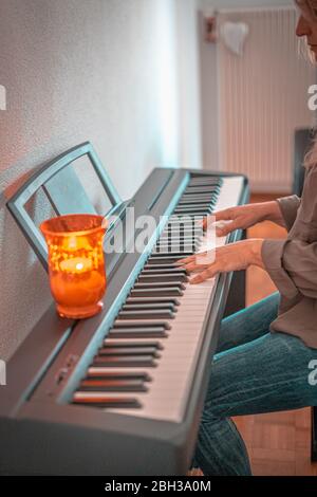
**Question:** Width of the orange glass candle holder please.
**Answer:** That'd be about 0.10 meters.

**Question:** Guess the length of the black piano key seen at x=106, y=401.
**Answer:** Around 0.11 meters, longest side.

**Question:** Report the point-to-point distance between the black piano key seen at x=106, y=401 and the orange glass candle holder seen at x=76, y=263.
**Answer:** approx 0.29 meters

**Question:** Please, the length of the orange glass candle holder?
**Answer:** It measures roughly 0.18 meters.

